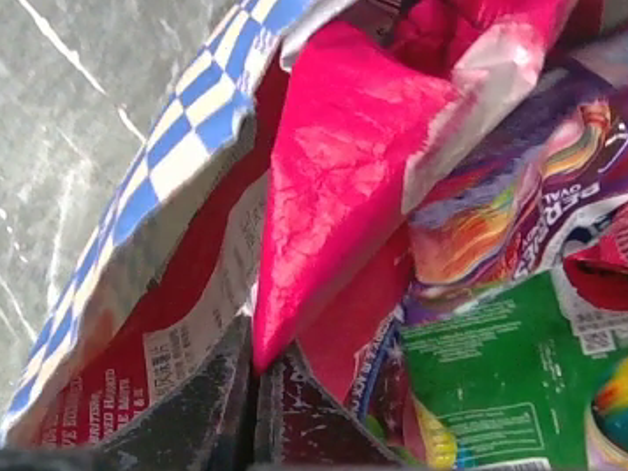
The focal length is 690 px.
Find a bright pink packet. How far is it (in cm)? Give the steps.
Location: (379, 122)
Edges: (318, 31), (466, 151)
Span in pixels = √((466 − 318)² + (151 − 31)²) = 191 px
True span ≈ 3.0 cm
Distance = focal length × true span ÷ span in pixels = 690 × 3.0 ÷ 191 = 10.8 cm
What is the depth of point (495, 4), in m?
0.125
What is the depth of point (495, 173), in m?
0.192
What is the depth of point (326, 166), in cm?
10.2
